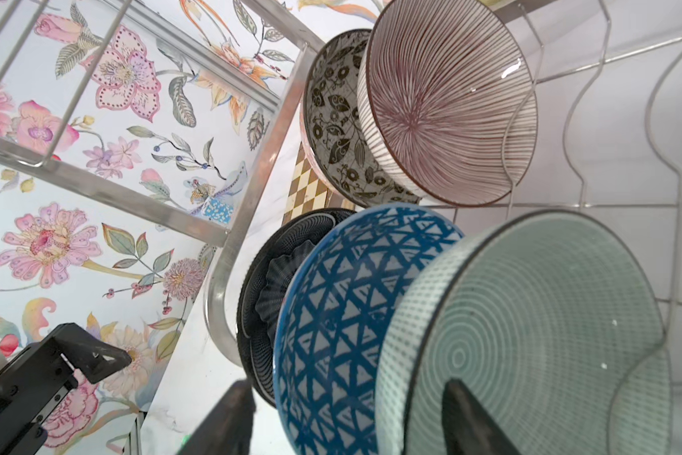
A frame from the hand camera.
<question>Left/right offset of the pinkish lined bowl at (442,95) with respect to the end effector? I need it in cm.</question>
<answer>right: 7.0</answer>
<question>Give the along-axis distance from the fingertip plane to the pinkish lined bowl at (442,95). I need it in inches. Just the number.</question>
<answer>6.8</answer>
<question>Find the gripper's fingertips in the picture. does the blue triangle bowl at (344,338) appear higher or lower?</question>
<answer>Higher.</answer>
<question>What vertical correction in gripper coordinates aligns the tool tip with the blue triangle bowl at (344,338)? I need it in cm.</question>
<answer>down: 2.2</answer>
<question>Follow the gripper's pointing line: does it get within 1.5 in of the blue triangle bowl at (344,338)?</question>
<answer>Yes.</answer>
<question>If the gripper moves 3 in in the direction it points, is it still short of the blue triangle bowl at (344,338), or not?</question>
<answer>No.</answer>
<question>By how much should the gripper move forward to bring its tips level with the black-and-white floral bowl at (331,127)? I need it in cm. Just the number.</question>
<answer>20.0</answer>
